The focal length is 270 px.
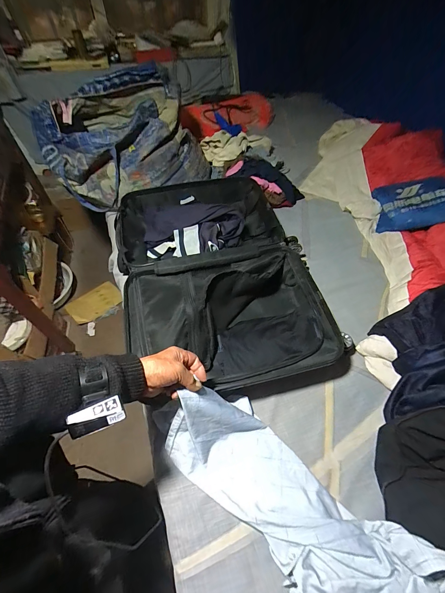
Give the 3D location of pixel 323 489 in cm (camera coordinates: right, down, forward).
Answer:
(19.7, 37.6, 53.5)

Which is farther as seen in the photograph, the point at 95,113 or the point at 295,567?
the point at 95,113

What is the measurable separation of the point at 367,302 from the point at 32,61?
1.786 m

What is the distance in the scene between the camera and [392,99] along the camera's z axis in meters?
1.545

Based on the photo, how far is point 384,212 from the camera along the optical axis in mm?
987

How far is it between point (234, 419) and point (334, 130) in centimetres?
145.3

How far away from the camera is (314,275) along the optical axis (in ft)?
2.927

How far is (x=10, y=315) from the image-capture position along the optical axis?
113.7 centimetres

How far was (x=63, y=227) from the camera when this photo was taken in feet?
6.381

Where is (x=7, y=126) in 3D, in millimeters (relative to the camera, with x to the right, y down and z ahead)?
(-1228, -969, 1570)

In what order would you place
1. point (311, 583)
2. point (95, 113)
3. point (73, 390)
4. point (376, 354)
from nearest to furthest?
point (73, 390) < point (311, 583) < point (376, 354) < point (95, 113)

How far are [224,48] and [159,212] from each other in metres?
1.127

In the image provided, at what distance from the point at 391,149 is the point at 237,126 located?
783 millimetres

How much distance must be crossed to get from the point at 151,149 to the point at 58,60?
855mm

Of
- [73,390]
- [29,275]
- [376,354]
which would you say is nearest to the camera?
[73,390]

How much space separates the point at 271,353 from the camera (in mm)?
648

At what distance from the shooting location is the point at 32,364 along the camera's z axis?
0.372 meters

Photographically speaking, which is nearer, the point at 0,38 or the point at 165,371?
the point at 165,371

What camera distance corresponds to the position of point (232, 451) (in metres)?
0.551

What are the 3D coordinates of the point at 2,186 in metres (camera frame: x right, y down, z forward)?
(-0.972, -0.486, 1.214)

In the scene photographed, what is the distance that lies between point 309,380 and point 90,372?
48.7cm

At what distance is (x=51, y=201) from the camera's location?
1.930 m
